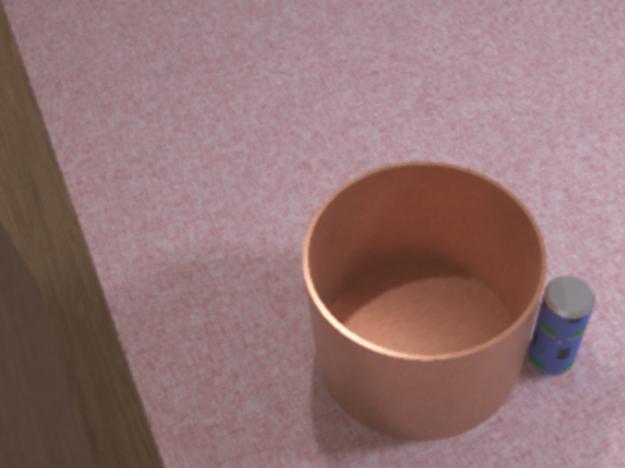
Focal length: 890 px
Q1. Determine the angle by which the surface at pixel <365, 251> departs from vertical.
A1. 0°

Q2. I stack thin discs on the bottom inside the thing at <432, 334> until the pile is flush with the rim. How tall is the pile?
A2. 18.1 centimetres

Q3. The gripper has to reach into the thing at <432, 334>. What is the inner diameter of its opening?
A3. 23.3 centimetres

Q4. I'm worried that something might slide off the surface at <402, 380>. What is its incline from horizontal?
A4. 90°

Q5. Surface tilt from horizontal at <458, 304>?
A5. 0°

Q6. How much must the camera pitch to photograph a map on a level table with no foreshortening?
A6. 37°

